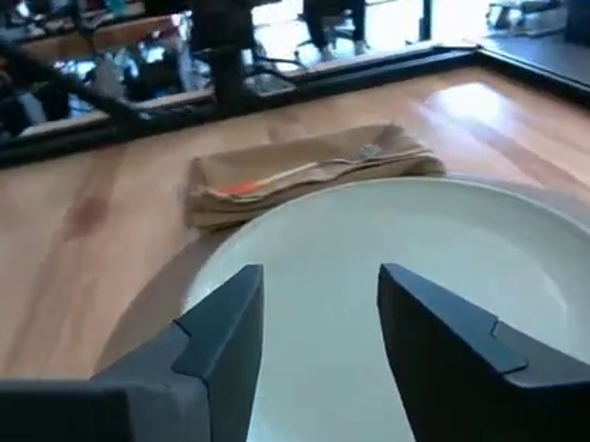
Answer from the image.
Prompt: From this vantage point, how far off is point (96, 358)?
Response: 30 centimeters

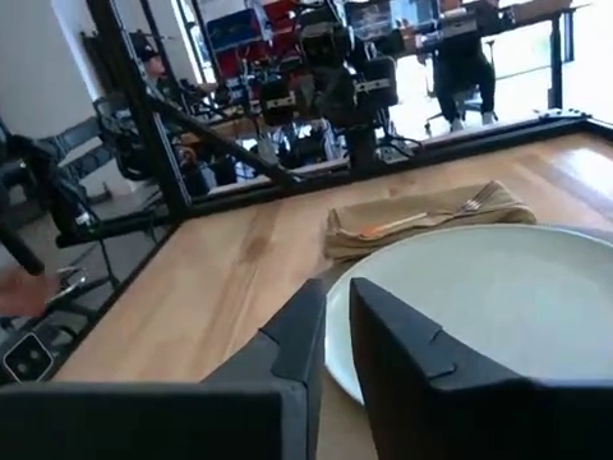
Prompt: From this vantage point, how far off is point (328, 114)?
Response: 53 centimeters

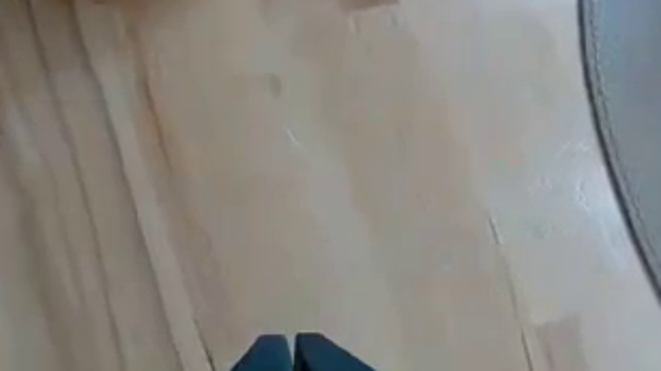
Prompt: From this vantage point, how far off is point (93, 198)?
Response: 18 centimeters

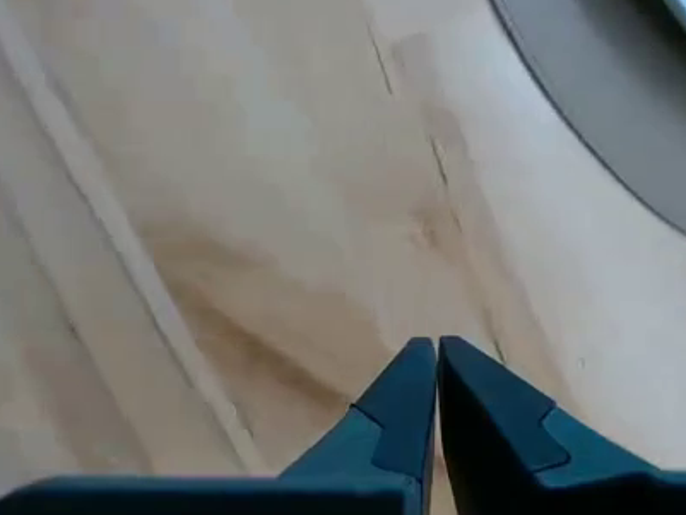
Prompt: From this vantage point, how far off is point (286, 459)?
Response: 16 centimeters

